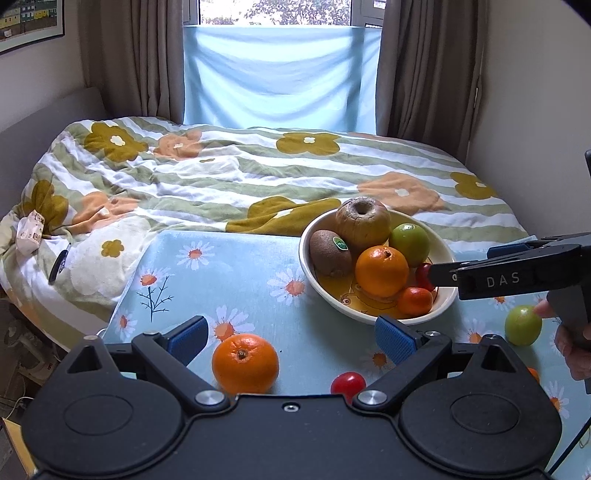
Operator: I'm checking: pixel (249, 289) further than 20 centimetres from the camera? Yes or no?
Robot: Yes.
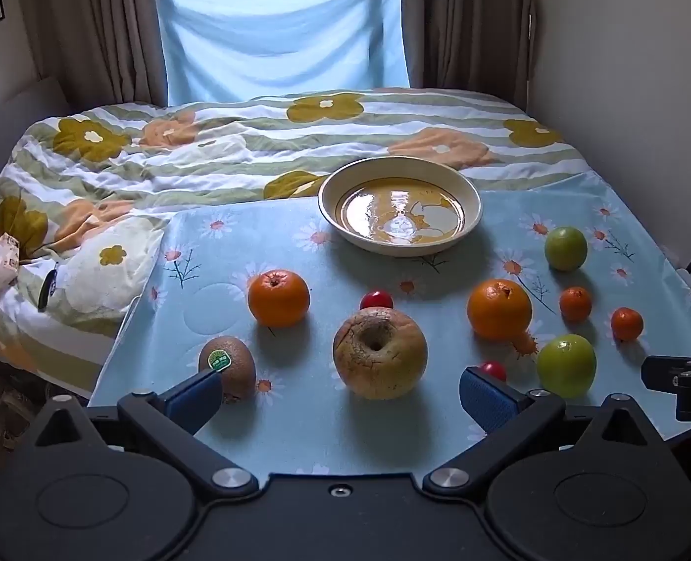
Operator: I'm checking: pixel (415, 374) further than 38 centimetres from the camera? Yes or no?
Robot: No.
